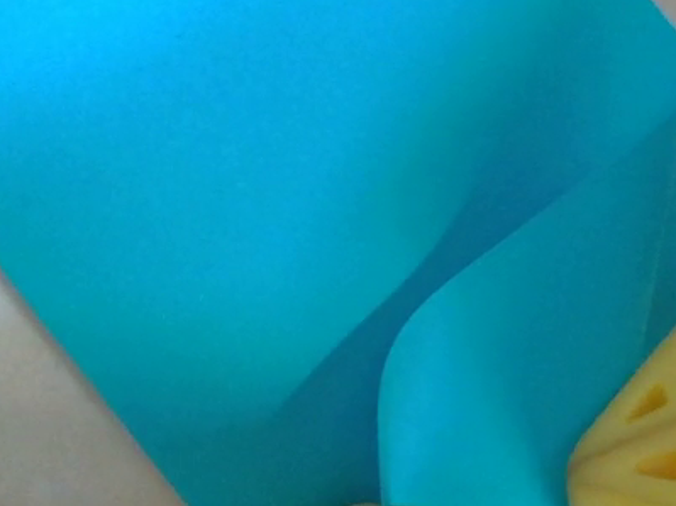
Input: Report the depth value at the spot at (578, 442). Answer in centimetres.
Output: 8.8
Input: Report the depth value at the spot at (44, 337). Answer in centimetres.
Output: 7.6
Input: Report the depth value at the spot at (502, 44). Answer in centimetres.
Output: 9.7
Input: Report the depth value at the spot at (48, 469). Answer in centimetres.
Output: 7.7
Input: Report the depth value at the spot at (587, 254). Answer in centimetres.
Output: 10.0
